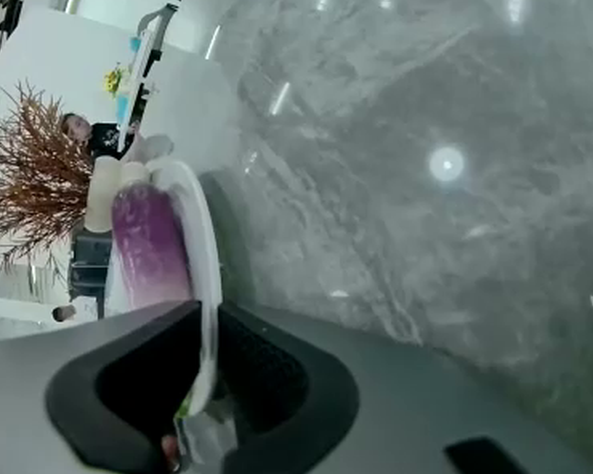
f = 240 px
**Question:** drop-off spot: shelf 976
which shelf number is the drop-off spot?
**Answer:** the drop-off spot is shelf 976.

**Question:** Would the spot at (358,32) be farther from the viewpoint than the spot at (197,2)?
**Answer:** No.

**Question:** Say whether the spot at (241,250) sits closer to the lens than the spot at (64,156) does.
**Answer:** Yes.

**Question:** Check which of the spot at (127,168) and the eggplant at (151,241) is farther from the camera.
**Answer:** The spot at (127,168).

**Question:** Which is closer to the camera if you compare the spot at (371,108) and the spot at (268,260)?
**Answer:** The spot at (371,108).

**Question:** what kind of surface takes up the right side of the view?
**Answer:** it's a shiny grey surface with a marble-like pattern.

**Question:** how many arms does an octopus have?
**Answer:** eight arms

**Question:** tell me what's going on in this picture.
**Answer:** a dark gripper is at the edge of a white plate with a purple eggplant-like item on it, next to a glossy grey marbled surface, with people and dried branches in the background.

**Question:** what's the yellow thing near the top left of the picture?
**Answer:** it looks like a bunch of yellow flowers.

